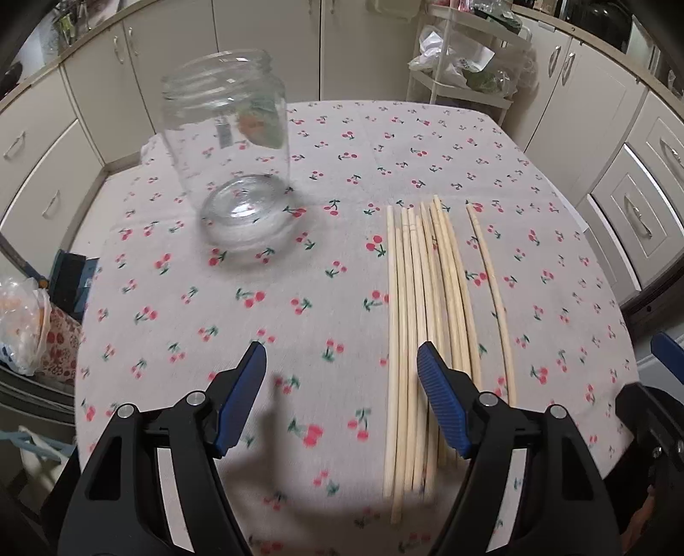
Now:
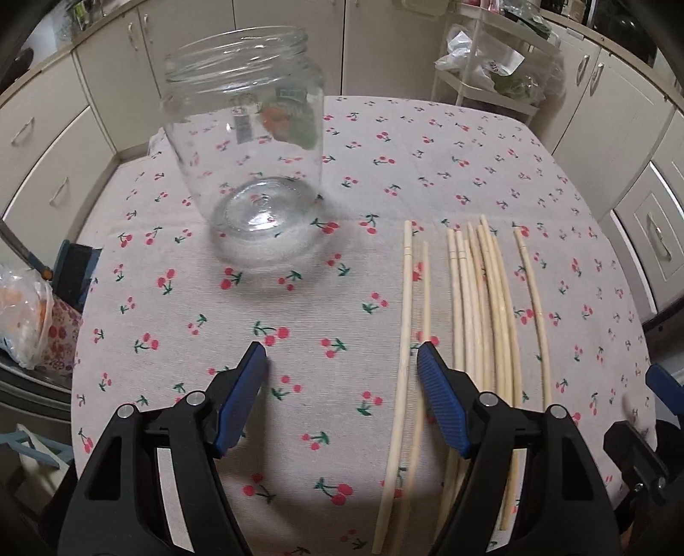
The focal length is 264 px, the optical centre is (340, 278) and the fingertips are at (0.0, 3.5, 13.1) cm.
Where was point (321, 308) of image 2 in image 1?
[291, 274]
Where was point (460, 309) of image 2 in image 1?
[411, 271]
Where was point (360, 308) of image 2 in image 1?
[323, 273]
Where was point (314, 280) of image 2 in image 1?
[285, 253]
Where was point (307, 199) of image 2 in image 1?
[280, 191]
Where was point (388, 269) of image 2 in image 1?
[347, 242]
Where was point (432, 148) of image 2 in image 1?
[392, 142]
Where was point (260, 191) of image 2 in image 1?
[241, 186]
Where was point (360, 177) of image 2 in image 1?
[325, 170]
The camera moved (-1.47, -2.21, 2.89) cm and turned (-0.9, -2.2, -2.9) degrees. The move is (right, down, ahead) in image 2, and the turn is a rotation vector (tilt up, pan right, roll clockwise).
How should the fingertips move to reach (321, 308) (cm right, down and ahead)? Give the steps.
Same point in image 1: (291, 274)
Lens distortion: small
With the camera's turn undone = (291, 274) rotated by (0.9, 2.2, 2.9) degrees = (302, 268)
Parallax in y = 268 - 308 = -40 px
Pixels from centre = 268 - 278 = -10 px
Depth = (focal length * move down - pixels from centre * move ahead) / parallax = (264 * (-2.21) - (-10) * 2.89) / (-40) = (-583.44 - (-28.9)) / (-40) = -554.54 / (-40) = 13.9 cm
Right of the camera = (x - centre x) * depth / focal length = (321 - 340) * 13.9 / 264 = -1.0 cm
Down from the camera = (y - centre y) * depth / focal length = (308 - 278) * 13.9 / 264 = 1.6 cm
From the fingertips = (right, down, depth) - fingertips = (-1.0, 1.6, 13.9) - (0.0, 3.5, 13.1) = (-1.0, -1.9, 0.8) cm
Would the fingertips close on that exact spot? maybe
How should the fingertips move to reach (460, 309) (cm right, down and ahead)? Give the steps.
Same point in image 1: (411, 271)
Lens distortion: too large to triangulate
Estimated depth ≈ 14.2 cm
Right of the camera ≈ 7.0 cm
Down from the camera ≈ 1.8 cm
From the fingertips = (right, down, depth) - fingertips = (7.0, 1.8, 14.2) - (0.0, 3.5, 13.1) = (7.0, -1.7, 1.1) cm
Would the fingertips close on that exact spot? no
